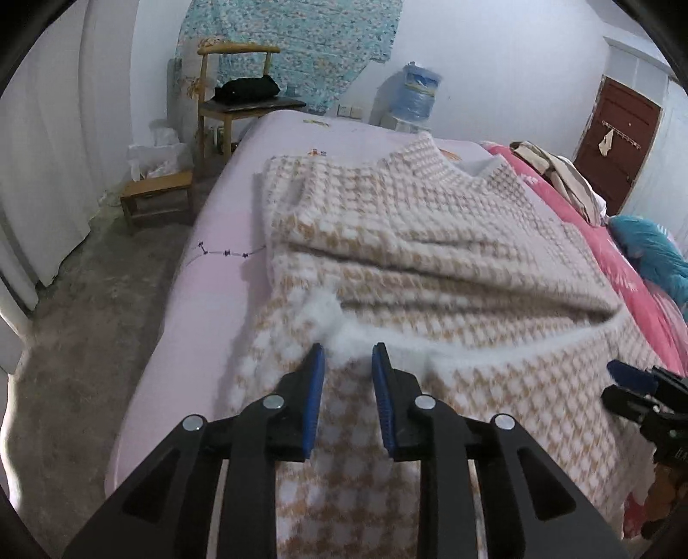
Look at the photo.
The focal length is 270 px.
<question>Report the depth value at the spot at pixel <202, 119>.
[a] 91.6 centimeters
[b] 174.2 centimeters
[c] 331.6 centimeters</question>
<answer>[a]</answer>
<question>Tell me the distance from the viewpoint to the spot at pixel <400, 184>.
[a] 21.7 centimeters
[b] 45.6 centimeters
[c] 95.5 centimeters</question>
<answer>[a]</answer>
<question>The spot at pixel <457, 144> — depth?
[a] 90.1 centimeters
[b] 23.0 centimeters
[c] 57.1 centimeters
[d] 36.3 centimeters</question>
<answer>[c]</answer>
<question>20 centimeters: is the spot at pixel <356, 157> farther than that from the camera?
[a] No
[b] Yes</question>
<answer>[b]</answer>
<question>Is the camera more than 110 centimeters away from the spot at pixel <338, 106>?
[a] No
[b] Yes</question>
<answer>[b]</answer>
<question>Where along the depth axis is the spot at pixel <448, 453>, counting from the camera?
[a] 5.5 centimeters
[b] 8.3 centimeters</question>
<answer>[a]</answer>
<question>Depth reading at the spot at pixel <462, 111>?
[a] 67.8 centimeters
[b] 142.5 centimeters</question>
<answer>[b]</answer>
